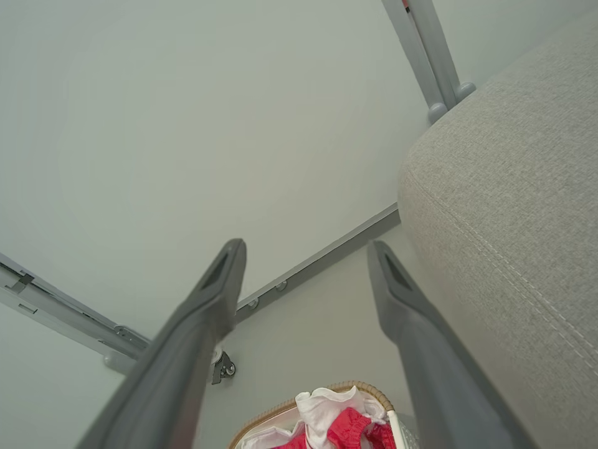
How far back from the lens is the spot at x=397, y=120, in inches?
25.4

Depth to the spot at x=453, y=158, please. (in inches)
12.6

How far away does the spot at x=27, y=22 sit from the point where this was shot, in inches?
18.3

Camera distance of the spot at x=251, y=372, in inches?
30.0

